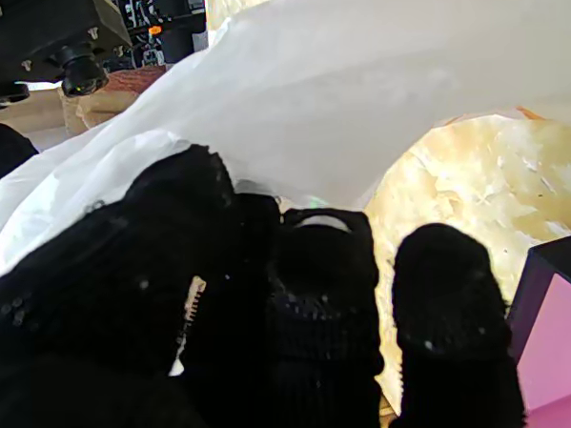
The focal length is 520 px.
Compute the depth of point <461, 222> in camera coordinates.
0.383 meters

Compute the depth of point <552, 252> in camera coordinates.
0.222 meters

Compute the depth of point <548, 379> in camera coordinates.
0.290 meters

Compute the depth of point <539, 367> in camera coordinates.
0.278 meters

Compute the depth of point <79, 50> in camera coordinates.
0.177 meters

